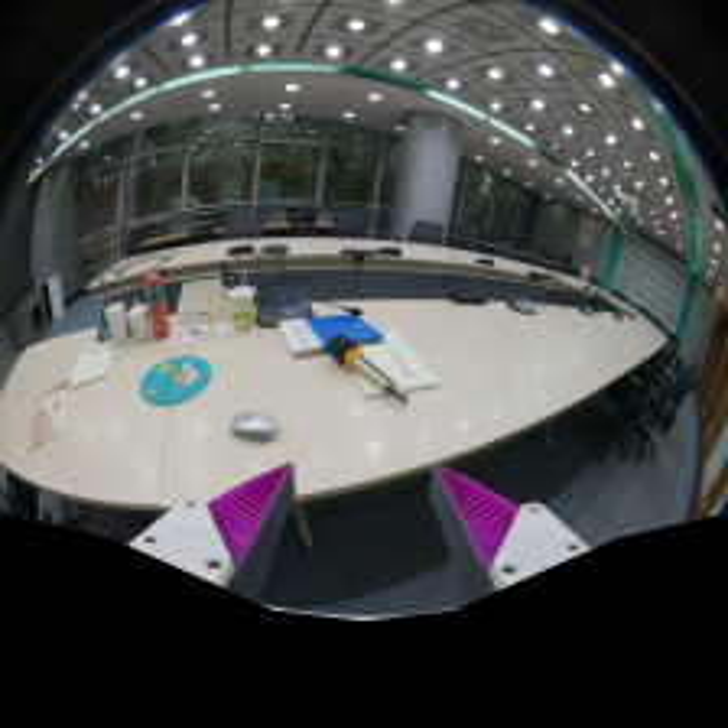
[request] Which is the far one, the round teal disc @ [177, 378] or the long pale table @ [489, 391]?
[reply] long pale table
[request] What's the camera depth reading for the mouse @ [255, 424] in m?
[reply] 0.53
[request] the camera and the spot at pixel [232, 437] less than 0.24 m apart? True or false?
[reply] false
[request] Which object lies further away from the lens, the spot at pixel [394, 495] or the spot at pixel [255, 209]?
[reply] spot at pixel [255, 209]
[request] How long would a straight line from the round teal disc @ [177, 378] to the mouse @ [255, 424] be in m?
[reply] 0.32
